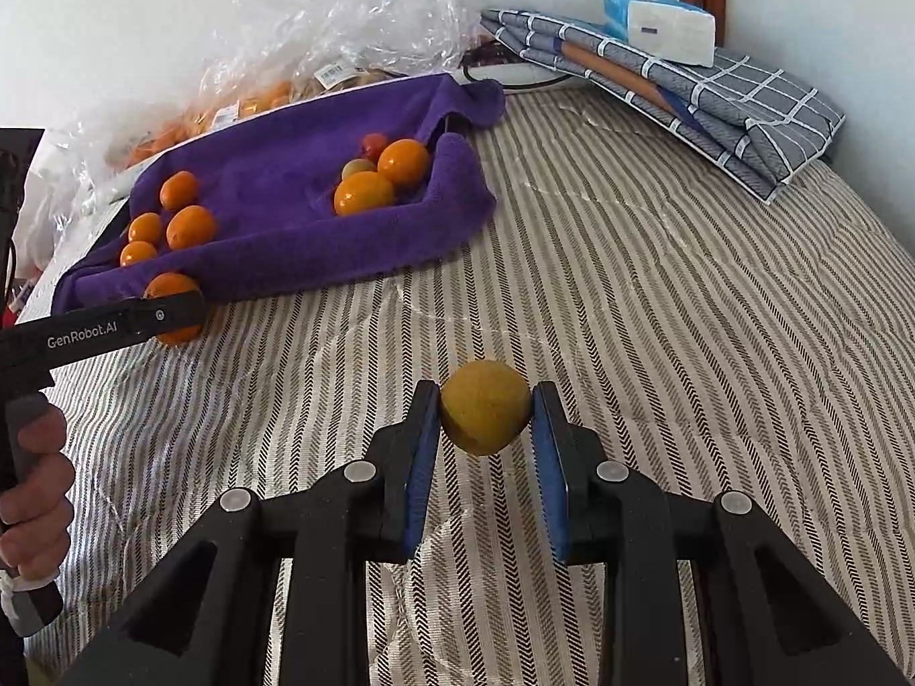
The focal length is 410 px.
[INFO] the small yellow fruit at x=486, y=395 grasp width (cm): 2.4
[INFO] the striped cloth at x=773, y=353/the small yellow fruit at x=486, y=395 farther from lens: striped cloth
